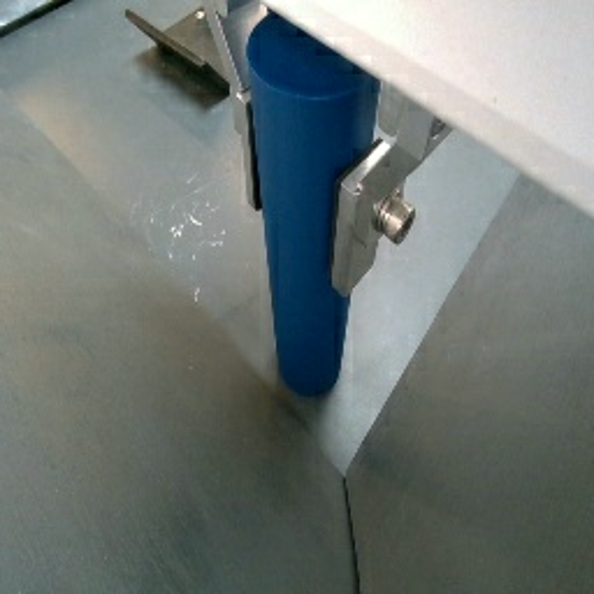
<question>what is distance between the spot at [277, 182] and the spot at [233, 404]
Answer in centimetres.</question>
<answer>about 9.5 cm</answer>
<question>What is the distance between the camera and the spot at [571, 219] in centimetres?</question>
<answer>about 20.0 cm</answer>
<question>In this image, which is closer: the spot at [277, 182] or the spot at [379, 321]?</question>
<answer>the spot at [277, 182]</answer>
<question>What's the distance to the spot at [481, 534] from the camera position in centimetres?</question>
<answer>about 12.0 cm</answer>
<question>which one is more distant the spot at [314, 117] or the spot at [233, 404]</question>
<answer>the spot at [233, 404]</answer>
<question>Depth to the spot at [142, 70], please. Answer in centimetres.</question>
<answer>about 37.9 cm</answer>
